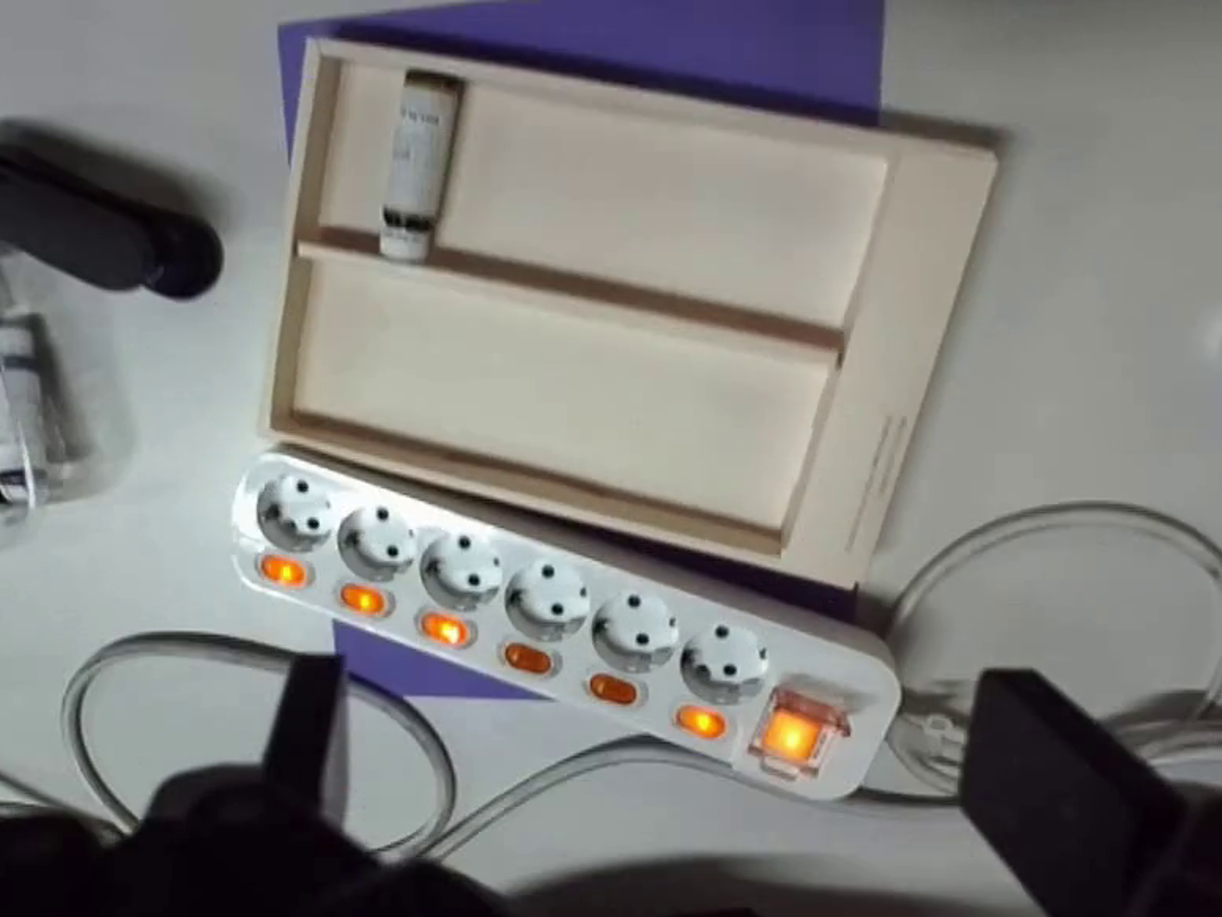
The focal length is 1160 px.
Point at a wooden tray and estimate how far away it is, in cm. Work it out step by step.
Position in the image: (640, 364)
Edge pixels: (291, 249), (929, 371)
Size in pixels = sqrt((929 - 291)^2 + (371 - 249)^2) = 650 px
Real size: about 28.6 cm
Depth = focal length * real size / size in pixels = 1160 * 28.6 / 650 = 51.0 cm
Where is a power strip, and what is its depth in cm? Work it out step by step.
Position in the image: (725, 671)
Edge pixels: (234, 497), (886, 732)
Size in pixels = sqrt((886 - 234)^2 + (732 - 497)^2) = 693 px
Real size: about 31.4 cm
Depth = focal length * real size / size in pixels = 1160 * 31.4 / 693 = 52.6 cm
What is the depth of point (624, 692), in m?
0.532
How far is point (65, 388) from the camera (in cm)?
59.7
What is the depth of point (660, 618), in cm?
53.1
